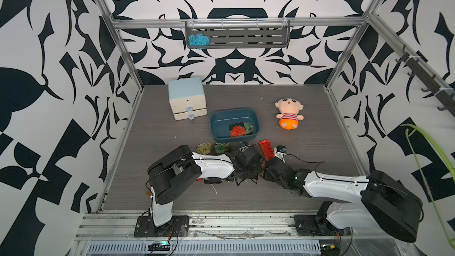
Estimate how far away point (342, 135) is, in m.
1.020
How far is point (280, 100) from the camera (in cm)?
106.4
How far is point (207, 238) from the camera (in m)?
0.731
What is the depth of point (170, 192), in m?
0.464
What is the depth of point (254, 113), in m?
1.023
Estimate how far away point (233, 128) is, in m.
1.021
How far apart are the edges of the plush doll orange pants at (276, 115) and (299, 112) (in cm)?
11.7
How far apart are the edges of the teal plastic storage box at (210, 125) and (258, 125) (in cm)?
24.8
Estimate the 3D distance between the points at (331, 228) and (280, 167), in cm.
25.4
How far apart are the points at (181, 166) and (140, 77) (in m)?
0.863
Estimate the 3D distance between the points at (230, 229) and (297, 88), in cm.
87.8
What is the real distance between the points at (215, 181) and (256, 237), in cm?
25.7
